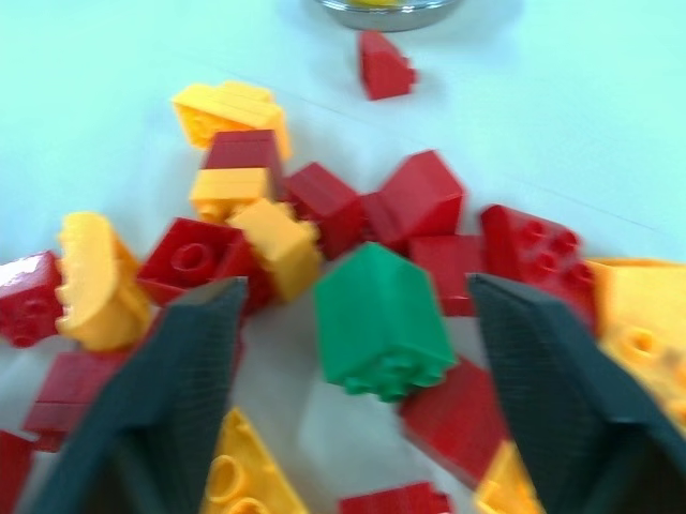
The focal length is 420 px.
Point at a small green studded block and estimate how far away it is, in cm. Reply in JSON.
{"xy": [384, 345], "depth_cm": 11.5}
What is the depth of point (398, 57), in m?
0.236
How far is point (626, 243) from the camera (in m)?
0.175
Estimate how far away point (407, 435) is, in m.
0.130
